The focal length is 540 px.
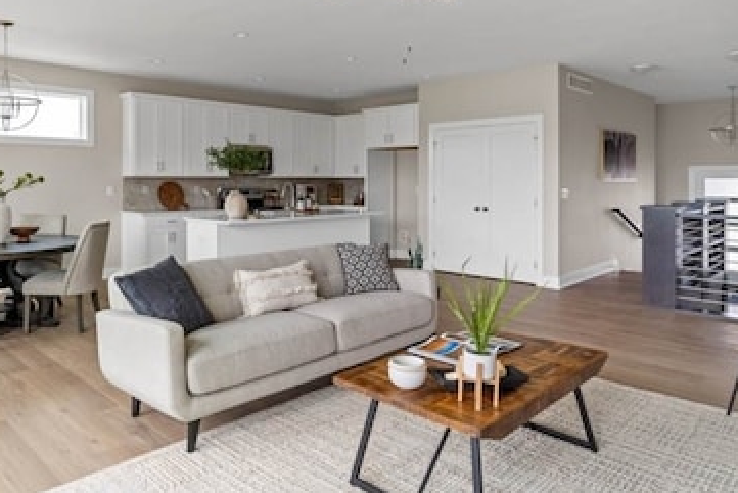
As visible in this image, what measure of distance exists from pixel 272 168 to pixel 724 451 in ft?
22.0

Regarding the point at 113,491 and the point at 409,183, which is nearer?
the point at 113,491

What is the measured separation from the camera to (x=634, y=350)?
4.35 metres

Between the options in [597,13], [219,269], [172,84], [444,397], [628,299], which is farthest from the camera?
[172,84]

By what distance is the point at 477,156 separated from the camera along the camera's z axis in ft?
23.5

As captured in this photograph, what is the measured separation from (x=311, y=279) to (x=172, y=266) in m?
0.95

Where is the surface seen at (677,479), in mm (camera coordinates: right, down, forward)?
(1307, 973, 2568)

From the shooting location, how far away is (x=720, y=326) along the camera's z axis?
5028mm

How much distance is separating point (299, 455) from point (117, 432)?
0.99 m

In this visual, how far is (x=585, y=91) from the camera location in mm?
6907

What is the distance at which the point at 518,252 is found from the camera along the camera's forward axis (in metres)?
6.97

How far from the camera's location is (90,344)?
4.29 metres

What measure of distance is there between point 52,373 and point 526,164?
543cm

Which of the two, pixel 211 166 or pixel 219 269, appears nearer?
pixel 219 269

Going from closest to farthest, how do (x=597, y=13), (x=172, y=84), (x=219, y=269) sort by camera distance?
(x=219, y=269)
(x=597, y=13)
(x=172, y=84)

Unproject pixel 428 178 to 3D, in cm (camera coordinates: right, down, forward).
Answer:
(81, -99, 766)

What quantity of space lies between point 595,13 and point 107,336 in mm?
4369

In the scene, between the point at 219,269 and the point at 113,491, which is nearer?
the point at 113,491

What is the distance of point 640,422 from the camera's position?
10.1ft

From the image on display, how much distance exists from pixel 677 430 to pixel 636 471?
55 centimetres

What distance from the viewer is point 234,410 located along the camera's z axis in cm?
318

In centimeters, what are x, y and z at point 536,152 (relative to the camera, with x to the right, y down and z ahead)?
(200, -117, 662)

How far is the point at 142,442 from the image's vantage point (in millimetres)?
2759
